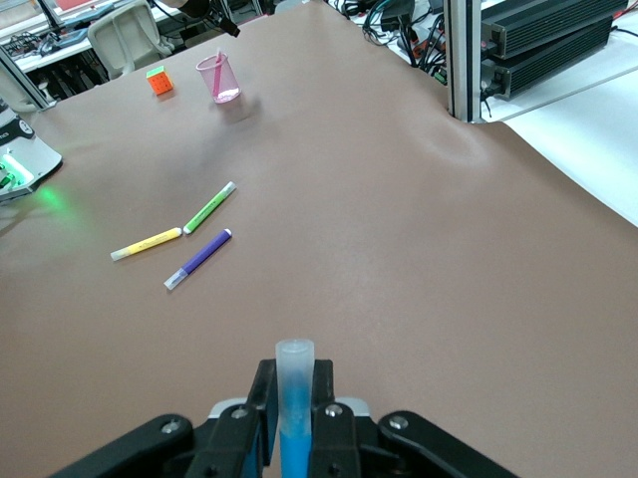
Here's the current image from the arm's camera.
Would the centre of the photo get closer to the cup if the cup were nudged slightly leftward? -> no
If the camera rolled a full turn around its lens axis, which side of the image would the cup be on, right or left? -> left
